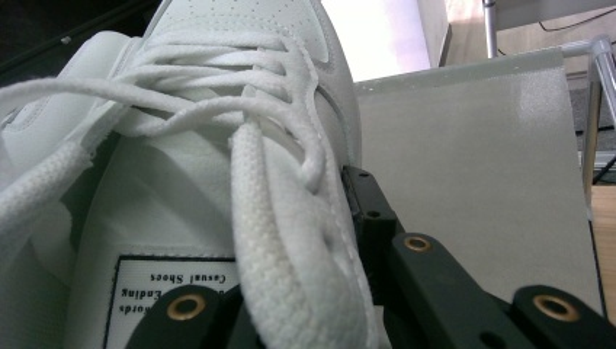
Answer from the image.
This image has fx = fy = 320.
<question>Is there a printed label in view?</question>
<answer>Yes</answer>
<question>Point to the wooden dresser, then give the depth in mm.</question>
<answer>No wooden dresser visible</answer>
